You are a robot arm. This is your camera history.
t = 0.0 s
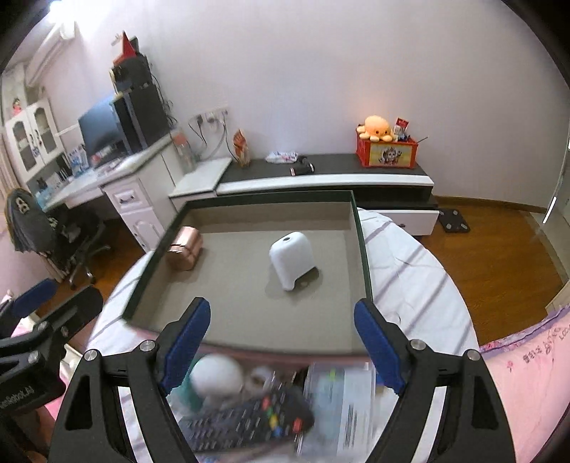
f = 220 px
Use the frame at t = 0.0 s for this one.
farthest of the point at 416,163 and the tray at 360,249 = point at 416,163
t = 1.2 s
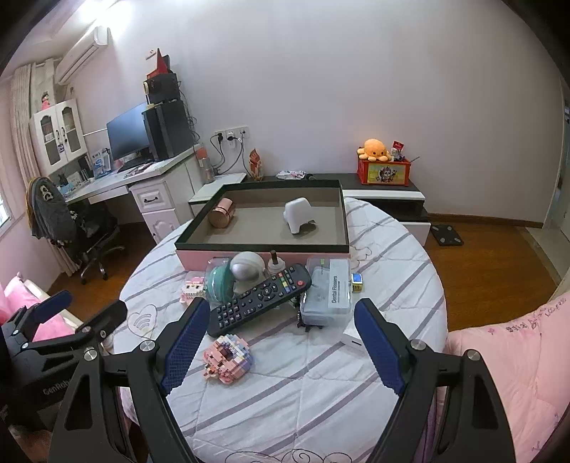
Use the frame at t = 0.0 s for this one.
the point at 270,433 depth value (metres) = 0.125
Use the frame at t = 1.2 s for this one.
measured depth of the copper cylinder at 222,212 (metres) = 0.437
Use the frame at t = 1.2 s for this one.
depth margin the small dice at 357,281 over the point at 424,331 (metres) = 0.073
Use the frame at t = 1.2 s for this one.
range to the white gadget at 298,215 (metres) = 0.396
